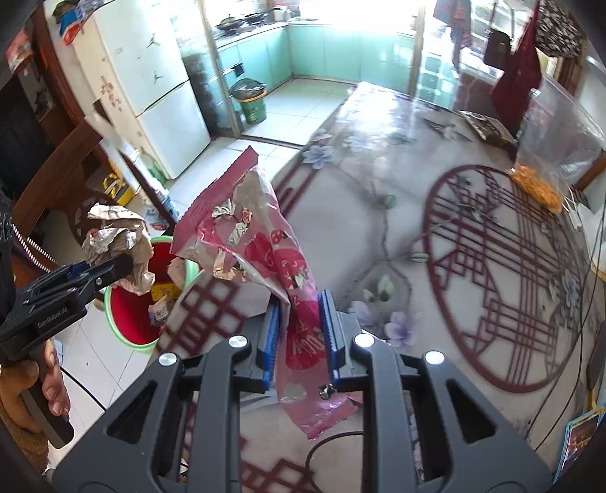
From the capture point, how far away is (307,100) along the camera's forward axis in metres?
1.982

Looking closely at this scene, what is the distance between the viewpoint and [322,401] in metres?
0.103

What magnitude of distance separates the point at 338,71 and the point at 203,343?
9.102 ft

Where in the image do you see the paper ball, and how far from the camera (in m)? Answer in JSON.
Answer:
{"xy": [113, 235], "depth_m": 0.145}

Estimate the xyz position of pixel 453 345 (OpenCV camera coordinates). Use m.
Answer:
(0.180, 0.127, 0.211)

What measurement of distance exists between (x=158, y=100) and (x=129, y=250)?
153.1 centimetres

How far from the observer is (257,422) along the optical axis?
18.9cm

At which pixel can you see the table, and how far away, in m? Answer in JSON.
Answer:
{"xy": [398, 189], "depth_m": 0.337}

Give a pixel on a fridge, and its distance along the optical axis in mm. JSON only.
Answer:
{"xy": [151, 87], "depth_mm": 998}

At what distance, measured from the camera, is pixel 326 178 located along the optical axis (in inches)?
14.15

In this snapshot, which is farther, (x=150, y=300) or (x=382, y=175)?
(x=150, y=300)

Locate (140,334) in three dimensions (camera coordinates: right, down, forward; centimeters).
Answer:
(-35.7, 21.4, 39.3)

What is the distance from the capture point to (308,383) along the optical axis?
0.342 feet

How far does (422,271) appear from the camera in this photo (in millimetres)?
265

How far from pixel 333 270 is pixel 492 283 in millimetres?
233

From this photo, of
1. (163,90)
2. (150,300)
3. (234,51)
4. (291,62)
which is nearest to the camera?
(150,300)

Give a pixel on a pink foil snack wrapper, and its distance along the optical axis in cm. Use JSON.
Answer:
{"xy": [264, 242], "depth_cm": 11.4}

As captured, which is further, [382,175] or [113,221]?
[382,175]

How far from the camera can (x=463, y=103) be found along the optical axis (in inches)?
29.81

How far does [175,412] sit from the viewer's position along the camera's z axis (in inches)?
1.93

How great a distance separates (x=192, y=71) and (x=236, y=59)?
0.445 metres
